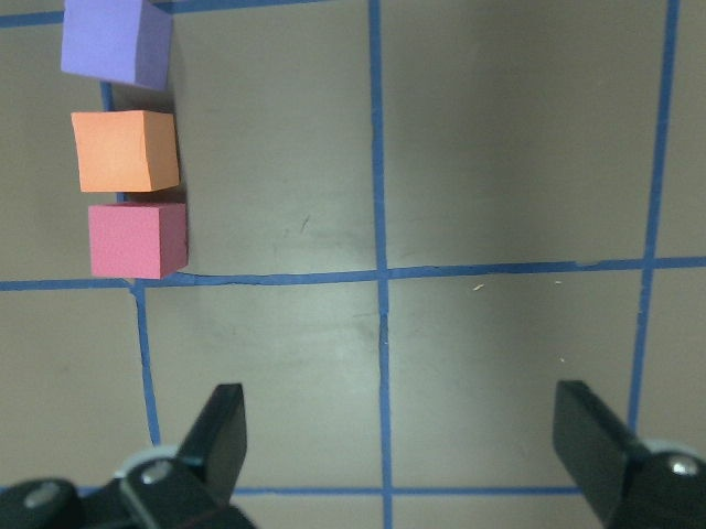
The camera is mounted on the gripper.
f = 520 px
Along the direction of approach, how far does the orange block lie ahead of the tips? Depth-wise, along the approach, the orange block lies in front of the fingers by 0.266 m.
The orange block: lateral and vertical shift needed to align the TCP? The lateral and vertical move bringing the gripper in line with the orange block is 0.204 m left and 0.075 m up.
